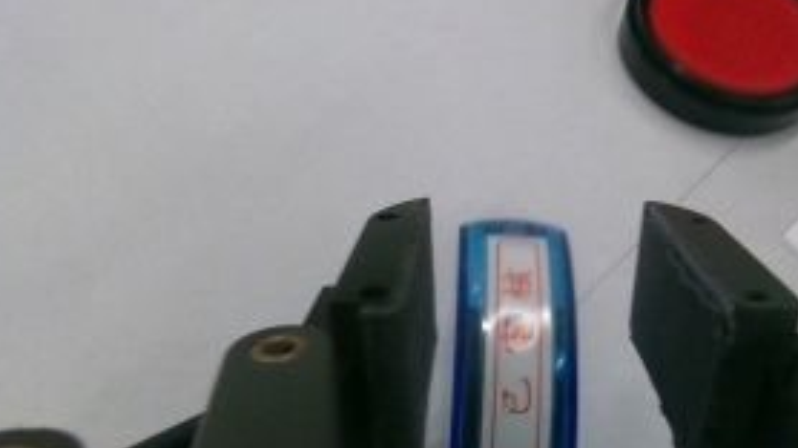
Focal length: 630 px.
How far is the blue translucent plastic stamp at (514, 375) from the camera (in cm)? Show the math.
Physical size ≈ 1.9 cm
Opposite edges: (456, 372), (576, 379)
Size in pixels = √((576 - 456)² + (379 - 372)²) = 120 px
Depth = focal length · physical size / size in pixels = 630 · 1.9 / 120 = 10.0 cm
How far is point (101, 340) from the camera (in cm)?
14.6
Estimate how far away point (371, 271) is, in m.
0.087
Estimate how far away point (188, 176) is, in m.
0.166
